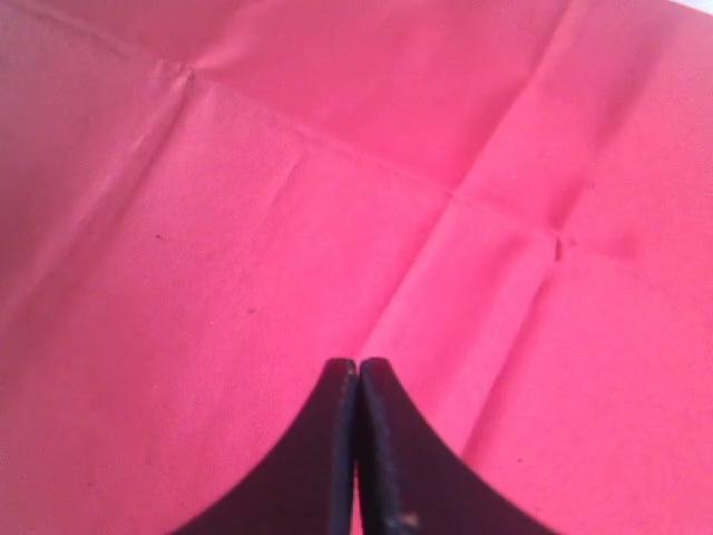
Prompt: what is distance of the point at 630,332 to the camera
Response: 22.7 centimeters

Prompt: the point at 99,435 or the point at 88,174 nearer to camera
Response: the point at 99,435

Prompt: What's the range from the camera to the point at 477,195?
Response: 25.7 centimeters

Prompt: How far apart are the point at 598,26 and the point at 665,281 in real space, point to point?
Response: 13.8 centimeters

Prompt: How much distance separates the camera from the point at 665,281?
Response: 23.2 centimeters

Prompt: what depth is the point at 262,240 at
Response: 26.2 centimeters

